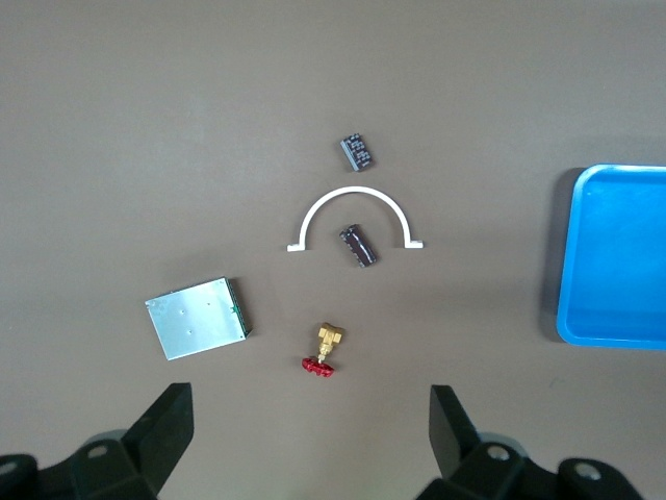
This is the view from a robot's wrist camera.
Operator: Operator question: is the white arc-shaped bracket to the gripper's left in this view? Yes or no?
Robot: No.
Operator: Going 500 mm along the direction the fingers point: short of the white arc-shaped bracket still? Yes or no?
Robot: No.
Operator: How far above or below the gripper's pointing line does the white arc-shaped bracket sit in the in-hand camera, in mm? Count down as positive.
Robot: -40
